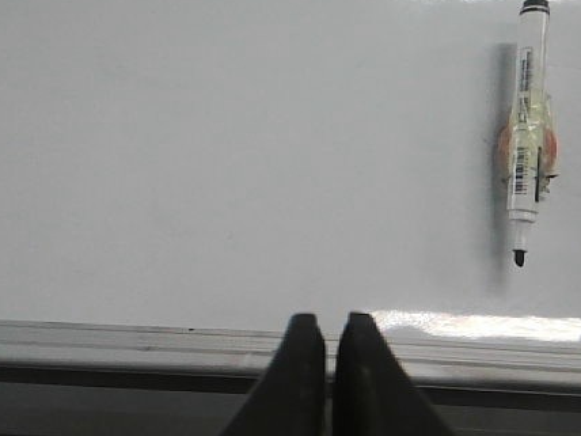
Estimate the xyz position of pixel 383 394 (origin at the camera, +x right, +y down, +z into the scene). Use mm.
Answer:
(12, 23, 88)

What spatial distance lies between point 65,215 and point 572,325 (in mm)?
253

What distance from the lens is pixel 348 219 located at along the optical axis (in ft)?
1.100

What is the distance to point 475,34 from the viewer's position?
0.354 meters

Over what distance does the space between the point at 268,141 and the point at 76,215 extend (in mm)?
100

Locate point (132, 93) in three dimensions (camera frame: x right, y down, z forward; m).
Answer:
(-0.082, -0.065, 0.351)

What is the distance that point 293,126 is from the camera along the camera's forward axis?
346 millimetres

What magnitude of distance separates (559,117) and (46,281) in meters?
0.271

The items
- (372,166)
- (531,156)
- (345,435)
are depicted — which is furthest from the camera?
(372,166)

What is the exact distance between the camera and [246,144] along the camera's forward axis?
1.129ft

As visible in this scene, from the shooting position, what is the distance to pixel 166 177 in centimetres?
34.2

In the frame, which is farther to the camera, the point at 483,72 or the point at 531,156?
the point at 483,72

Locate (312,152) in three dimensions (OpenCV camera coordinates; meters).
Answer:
(0.011, -0.034, 0.342)

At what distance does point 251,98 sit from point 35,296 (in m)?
0.142

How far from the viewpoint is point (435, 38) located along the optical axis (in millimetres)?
354

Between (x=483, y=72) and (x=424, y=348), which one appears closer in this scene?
(x=424, y=348)

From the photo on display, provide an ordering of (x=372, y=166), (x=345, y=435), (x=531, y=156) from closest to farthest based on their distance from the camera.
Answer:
1. (x=345, y=435)
2. (x=531, y=156)
3. (x=372, y=166)

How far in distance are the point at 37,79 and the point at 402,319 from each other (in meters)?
0.223

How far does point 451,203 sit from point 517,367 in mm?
84

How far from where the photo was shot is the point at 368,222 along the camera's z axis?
1.098ft

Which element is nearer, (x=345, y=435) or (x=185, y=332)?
(x=345, y=435)

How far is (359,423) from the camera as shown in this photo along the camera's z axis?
3.34 inches

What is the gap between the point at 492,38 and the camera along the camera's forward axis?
0.354 meters
